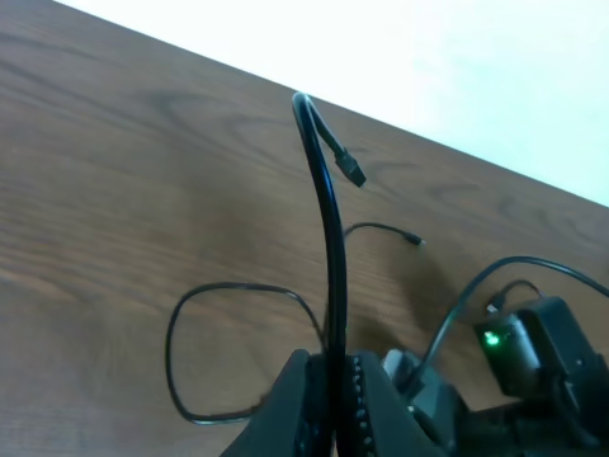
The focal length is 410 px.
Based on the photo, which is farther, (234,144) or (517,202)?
(517,202)

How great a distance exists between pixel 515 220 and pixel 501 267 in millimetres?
107

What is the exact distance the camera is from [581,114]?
59.0cm

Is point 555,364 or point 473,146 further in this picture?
point 473,146

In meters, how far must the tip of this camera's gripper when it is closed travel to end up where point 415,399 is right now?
0.289

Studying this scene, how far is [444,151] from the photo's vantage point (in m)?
0.662

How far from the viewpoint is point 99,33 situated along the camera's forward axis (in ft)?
1.712

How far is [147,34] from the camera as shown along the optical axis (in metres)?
0.547

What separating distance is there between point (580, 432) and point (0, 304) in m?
0.453

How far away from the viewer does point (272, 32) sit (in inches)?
20.73

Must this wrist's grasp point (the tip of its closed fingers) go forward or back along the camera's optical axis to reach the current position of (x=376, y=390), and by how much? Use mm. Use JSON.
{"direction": "back", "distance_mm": 23}

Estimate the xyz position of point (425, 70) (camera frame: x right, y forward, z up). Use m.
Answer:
(0.166, 0.552, 0.216)

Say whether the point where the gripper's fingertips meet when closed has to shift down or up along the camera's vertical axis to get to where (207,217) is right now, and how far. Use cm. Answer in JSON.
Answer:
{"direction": "up", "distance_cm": 4.6}

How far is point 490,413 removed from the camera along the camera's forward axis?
32.0 centimetres

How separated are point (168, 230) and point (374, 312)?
0.250 m

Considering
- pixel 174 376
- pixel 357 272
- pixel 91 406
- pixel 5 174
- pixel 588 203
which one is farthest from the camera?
pixel 588 203

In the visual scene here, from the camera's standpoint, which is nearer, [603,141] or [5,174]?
[5,174]

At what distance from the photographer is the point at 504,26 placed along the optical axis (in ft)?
1.591

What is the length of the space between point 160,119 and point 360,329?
0.338 meters

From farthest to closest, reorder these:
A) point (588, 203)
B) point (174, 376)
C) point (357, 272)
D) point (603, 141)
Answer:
point (588, 203) → point (603, 141) → point (357, 272) → point (174, 376)

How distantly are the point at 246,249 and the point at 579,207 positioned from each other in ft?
2.116

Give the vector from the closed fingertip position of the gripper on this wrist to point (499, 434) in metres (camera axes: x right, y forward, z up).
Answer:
(0.143, 0.207, -0.124)

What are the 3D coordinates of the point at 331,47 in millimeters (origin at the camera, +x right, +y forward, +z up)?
(37, 537, 237)

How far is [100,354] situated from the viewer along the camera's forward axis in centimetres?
37.1

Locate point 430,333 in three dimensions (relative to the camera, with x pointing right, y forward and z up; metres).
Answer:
(0.157, 0.500, -0.130)

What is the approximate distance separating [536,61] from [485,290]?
31.6 cm

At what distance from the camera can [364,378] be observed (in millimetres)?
77
